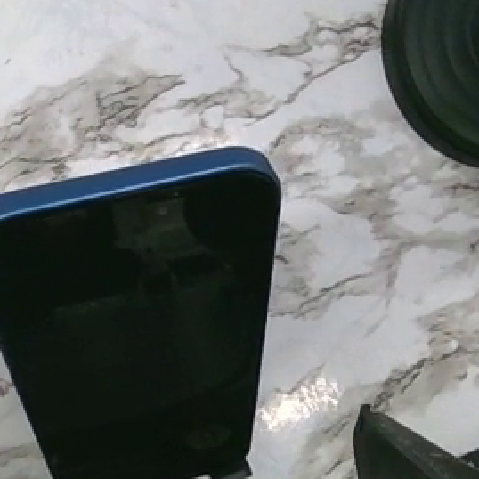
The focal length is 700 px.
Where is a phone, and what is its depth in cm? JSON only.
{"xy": [123, 280], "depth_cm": 16.3}
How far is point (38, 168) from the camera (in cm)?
29.7
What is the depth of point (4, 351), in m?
0.172
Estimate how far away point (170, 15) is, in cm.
30.4
